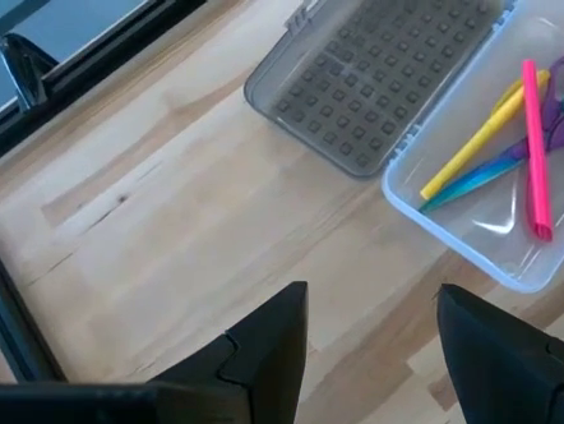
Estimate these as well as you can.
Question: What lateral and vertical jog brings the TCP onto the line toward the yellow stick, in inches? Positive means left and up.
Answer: [-4, 1]

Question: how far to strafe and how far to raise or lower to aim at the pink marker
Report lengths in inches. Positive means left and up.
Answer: [-5, 0]

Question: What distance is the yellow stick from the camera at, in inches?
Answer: 12

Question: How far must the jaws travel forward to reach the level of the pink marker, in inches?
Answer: 8

